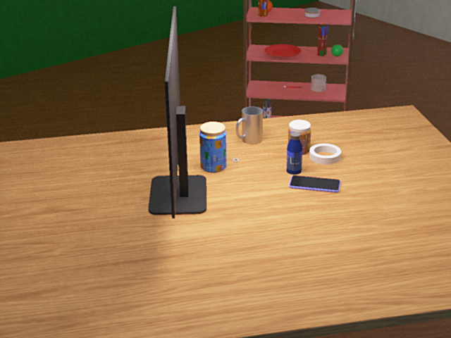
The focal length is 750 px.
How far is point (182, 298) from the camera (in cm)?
182.6
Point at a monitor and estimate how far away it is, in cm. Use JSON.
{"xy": [177, 151], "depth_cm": 215.6}
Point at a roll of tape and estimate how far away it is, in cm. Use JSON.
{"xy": [325, 149], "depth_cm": 249.4}
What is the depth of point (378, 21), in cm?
626.6
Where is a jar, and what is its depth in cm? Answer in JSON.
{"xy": [213, 147], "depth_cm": 233.1}
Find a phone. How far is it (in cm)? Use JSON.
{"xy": [315, 184], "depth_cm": 229.4}
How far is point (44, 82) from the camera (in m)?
5.165
